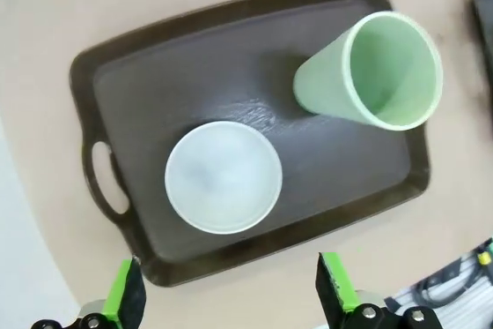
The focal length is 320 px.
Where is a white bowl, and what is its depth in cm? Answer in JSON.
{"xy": [224, 169], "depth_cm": 35.8}
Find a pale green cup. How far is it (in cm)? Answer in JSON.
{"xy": [377, 77], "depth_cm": 29.1}
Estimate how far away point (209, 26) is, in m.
0.334
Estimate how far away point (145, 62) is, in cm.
33.2
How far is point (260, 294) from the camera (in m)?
0.410
